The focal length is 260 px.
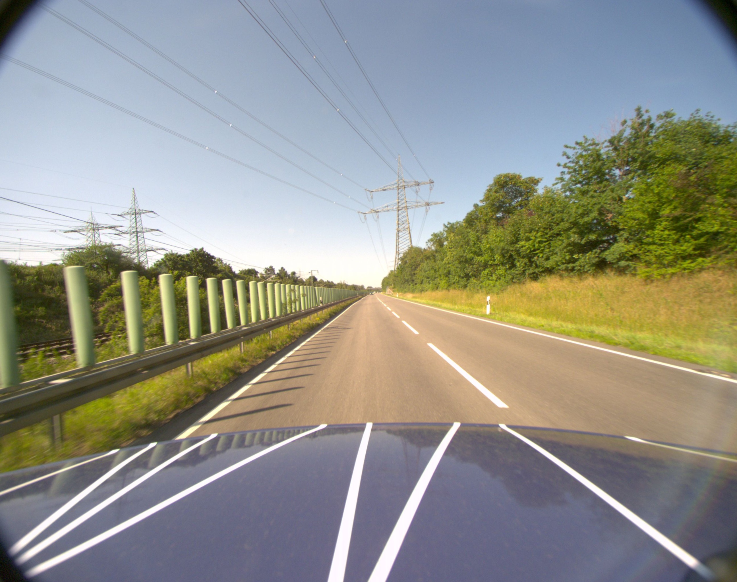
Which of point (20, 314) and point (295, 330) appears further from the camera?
point (20, 314)

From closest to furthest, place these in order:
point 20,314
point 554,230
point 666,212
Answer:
point 666,212, point 554,230, point 20,314

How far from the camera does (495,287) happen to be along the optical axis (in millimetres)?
21677

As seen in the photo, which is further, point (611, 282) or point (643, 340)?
point (611, 282)

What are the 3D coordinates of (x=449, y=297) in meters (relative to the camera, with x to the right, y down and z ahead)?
(8.95, 0.40, 29.09)

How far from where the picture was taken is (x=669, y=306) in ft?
27.1

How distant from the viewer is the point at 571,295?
13.2 m

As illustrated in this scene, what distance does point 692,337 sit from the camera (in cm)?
653

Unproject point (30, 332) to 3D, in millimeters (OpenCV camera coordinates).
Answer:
(-29307, 3309, 22328)

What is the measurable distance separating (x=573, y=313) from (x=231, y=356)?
13.3 m

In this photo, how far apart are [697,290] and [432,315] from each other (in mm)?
10468

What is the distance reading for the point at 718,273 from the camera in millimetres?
8183

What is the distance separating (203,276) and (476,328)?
196 feet

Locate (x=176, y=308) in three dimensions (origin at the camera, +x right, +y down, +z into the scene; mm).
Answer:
(-6156, 453, 8221)

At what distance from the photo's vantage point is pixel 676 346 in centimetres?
639

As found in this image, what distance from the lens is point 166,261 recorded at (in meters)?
48.5

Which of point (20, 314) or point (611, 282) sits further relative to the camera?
point (20, 314)

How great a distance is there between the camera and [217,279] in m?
65.7

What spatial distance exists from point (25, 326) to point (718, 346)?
4172cm

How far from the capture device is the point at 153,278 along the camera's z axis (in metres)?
45.4

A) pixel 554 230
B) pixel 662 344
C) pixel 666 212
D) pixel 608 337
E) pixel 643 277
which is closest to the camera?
pixel 662 344

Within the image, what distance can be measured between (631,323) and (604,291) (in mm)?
4228

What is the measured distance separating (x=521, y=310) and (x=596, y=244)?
551 centimetres
